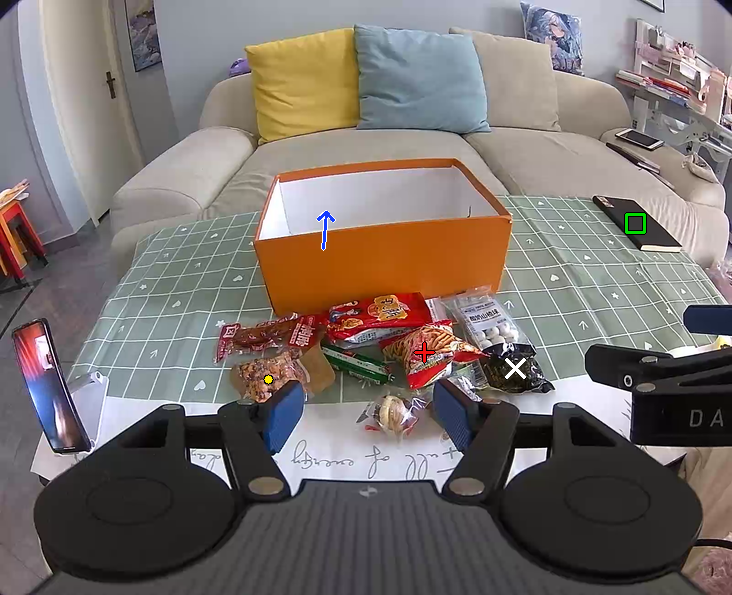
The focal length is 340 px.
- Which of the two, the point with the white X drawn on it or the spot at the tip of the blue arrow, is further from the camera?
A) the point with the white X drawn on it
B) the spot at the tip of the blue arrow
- B
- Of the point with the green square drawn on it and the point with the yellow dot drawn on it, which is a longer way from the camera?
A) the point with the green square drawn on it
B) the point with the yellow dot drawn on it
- A
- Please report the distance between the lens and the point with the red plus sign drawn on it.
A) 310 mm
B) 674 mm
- A
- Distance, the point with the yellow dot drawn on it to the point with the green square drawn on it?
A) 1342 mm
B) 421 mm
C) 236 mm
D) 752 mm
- D
